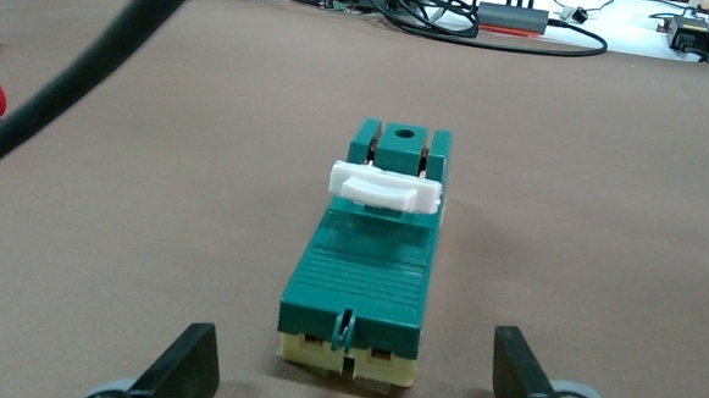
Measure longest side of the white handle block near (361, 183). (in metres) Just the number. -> 0.039
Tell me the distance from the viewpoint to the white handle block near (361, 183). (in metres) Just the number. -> 0.161
